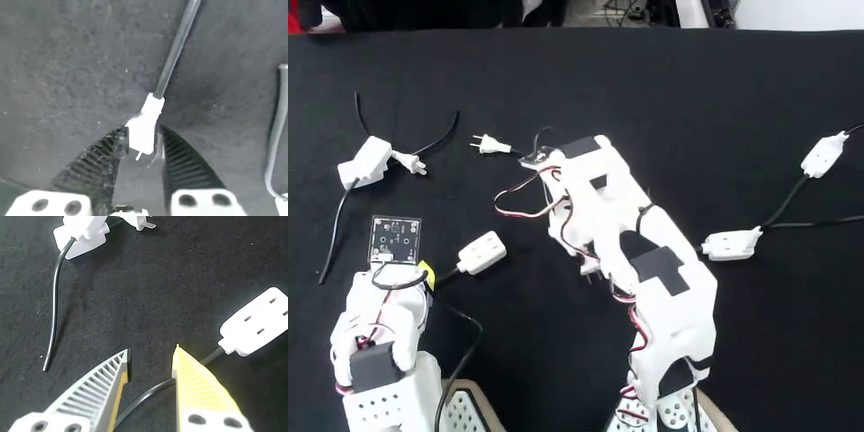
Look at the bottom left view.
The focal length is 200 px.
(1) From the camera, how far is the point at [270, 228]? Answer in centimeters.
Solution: 16.4
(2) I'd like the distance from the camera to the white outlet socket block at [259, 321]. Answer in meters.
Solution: 0.130
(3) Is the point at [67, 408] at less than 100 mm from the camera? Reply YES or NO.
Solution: YES
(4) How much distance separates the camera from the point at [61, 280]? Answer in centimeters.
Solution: 19.4
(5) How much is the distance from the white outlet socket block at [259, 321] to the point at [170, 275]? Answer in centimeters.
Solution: 7.5
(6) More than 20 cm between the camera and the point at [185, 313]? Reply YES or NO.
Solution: NO
